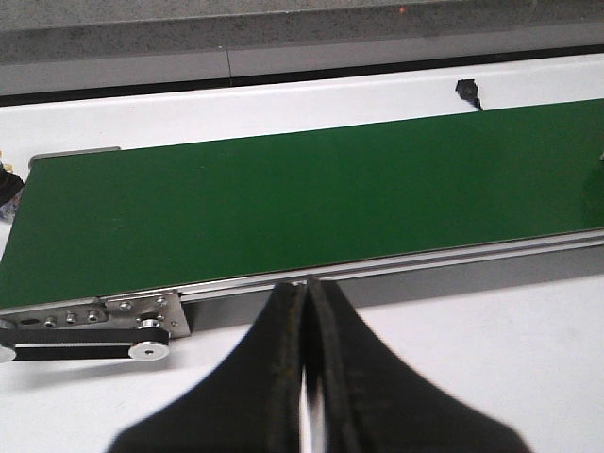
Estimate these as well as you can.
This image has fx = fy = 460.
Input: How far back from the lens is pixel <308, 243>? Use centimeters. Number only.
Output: 35.0
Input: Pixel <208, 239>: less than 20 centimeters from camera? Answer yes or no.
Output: No
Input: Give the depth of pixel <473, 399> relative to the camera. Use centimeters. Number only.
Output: 34.3
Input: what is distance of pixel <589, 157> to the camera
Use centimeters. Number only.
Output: 40.4
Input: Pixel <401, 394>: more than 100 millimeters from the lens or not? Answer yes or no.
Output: No
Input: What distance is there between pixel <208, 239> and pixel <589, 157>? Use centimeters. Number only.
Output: 33.1
